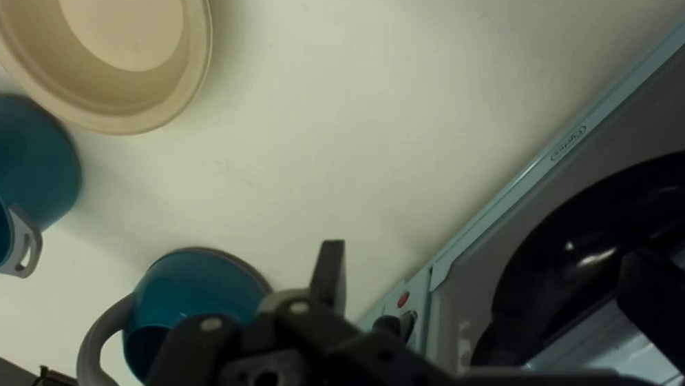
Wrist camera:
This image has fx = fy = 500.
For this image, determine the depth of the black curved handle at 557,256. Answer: roughly 15.8 cm
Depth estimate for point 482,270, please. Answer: roughly 29.8 cm
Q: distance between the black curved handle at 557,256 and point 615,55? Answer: roughly 20.1 cm
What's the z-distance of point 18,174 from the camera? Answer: roughly 36.0 cm
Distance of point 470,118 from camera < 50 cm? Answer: yes
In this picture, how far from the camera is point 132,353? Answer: roughly 41.5 cm
